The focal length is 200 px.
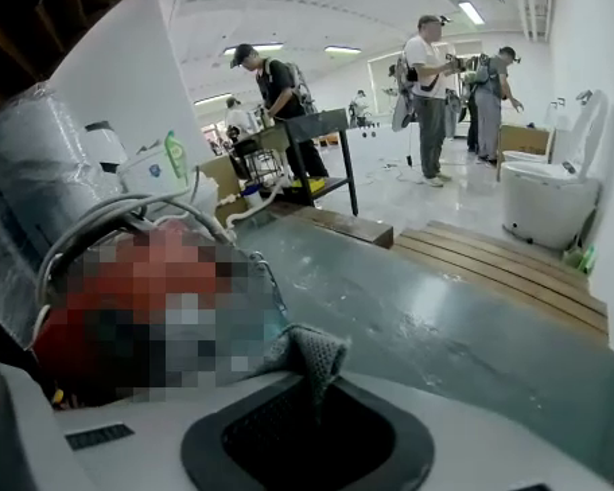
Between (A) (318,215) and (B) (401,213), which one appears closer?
(A) (318,215)

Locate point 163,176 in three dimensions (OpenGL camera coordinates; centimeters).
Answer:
(-81.7, 40.9, -102.9)

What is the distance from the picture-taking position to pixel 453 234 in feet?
3.334

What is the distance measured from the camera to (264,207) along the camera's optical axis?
5.294 feet

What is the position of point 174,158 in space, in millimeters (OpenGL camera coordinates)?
(-642, 438, -877)

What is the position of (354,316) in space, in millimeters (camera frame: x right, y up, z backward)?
(133, -197, -534)

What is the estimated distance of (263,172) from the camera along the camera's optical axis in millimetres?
2212

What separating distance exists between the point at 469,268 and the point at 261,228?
1112mm

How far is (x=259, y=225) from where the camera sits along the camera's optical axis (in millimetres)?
1313

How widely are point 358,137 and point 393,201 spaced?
244.7 cm

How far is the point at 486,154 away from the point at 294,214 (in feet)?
10.124

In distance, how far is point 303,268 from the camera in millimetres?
792

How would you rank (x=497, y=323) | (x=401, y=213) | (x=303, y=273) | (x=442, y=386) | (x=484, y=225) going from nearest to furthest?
(x=442, y=386) → (x=497, y=323) → (x=303, y=273) → (x=484, y=225) → (x=401, y=213)

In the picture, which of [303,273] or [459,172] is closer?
[303,273]

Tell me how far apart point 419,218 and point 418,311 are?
1217 mm

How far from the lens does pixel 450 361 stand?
0.348 meters

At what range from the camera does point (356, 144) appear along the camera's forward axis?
12.369ft

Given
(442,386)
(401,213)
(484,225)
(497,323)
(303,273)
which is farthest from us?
(401,213)

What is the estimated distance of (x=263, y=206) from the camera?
1598 millimetres

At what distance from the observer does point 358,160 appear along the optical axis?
365.0 centimetres

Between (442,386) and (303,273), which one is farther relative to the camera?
(303,273)

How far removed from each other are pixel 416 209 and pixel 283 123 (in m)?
1.249

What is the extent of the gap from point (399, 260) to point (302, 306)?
376mm
